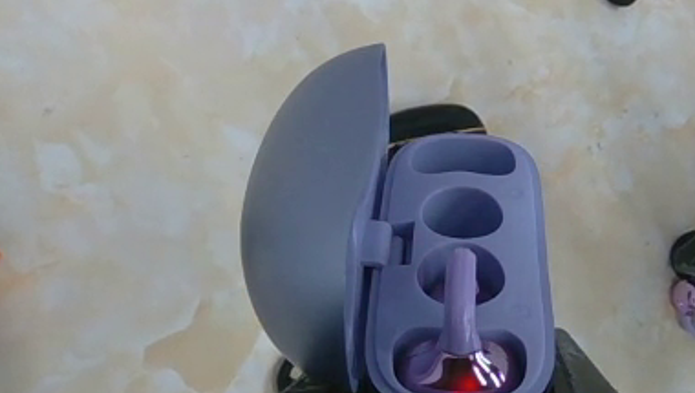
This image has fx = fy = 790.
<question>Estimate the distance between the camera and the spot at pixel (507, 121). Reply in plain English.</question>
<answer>36.1 cm from the camera.</answer>
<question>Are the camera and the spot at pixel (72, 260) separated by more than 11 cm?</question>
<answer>Yep.</answer>
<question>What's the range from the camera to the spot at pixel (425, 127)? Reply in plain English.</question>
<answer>Somewhere near 31.8 cm.</answer>
